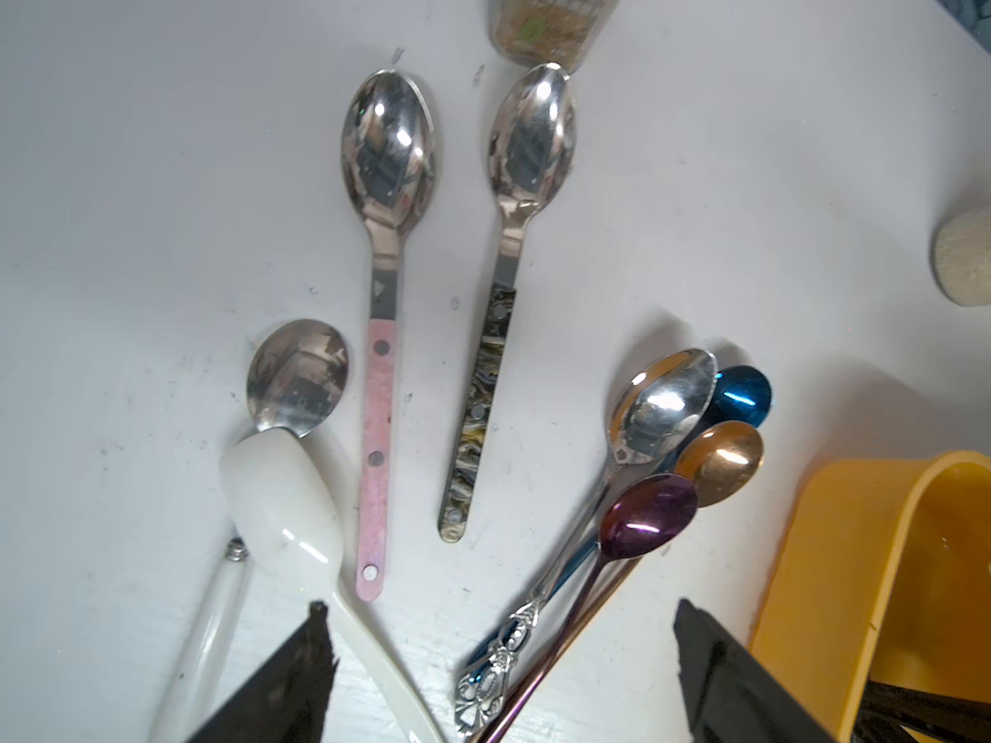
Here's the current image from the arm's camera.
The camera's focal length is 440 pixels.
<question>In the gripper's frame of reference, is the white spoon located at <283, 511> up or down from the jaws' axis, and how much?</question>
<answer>The gripper's vertical error to the white spoon located at <283, 511>, expressed in its own frame, is 3.2 cm down.</answer>
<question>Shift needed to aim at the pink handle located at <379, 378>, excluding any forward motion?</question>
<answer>5.7 cm left and 0.0 cm up in the tool frame.</answer>
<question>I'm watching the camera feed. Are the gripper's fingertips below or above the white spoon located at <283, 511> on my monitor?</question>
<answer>In the photo, the gripper's fingertips are below the white spoon located at <283, 511>.</answer>
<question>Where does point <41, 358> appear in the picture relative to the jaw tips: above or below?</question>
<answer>Point <41, 358> appears above the jaw tips in the picture.</answer>
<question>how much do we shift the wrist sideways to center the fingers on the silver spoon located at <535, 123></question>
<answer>My estimate is 1.4 cm right.</answer>
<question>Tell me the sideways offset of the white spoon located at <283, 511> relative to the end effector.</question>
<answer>8.7 cm left or so.</answer>
